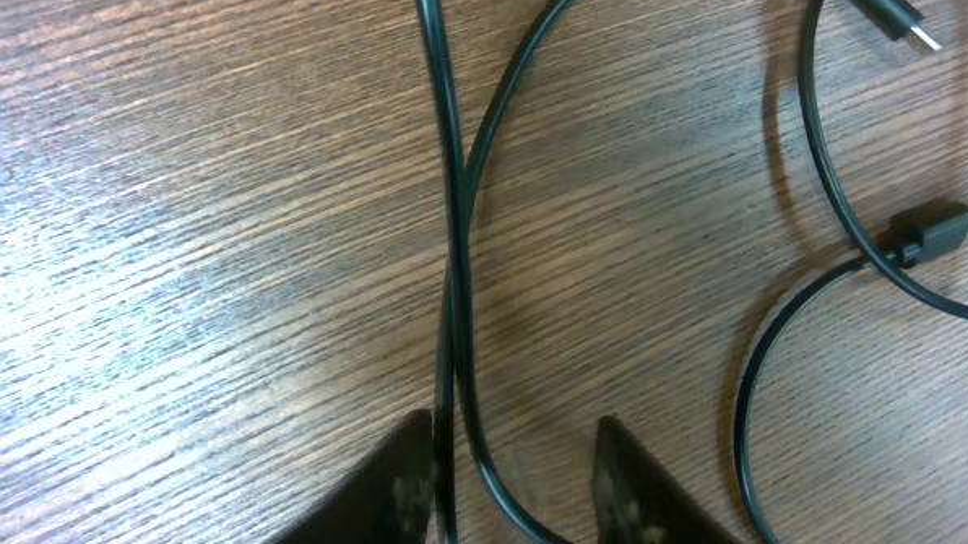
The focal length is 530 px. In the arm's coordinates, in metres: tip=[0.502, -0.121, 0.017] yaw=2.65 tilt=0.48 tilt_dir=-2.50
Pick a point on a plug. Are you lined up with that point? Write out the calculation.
Plug: at (944, 224)
Spot straight below the gripper: (490, 396)
Gap right in the picture ≈ 0.125 m
Gap up in the picture ≈ 0.042 m
Picture right, in the arm's axes = (cos(yaw), sin(yaw)) = (cos(2.65), sin(2.65)) = (-0.882, 0.472)
Picture up, in the arm's axes = (-sin(yaw), cos(yaw)) = (-0.472, -0.882)
Move = gap right * picture right + gap up * picture up = 0.125 * (-0.882, 0.472) + 0.042 * (-0.472, -0.882) = (-0.130, 0.022) m
Target = tip + move = (0.502, -0.121) + (-0.130, 0.022) = (0.372, -0.099) m
Length of the move = sqrt((-0.130)^2 + 0.022^2) = 0.132 m
Lined up (within 0.02 m)? 0.132 >= 0.02, so no
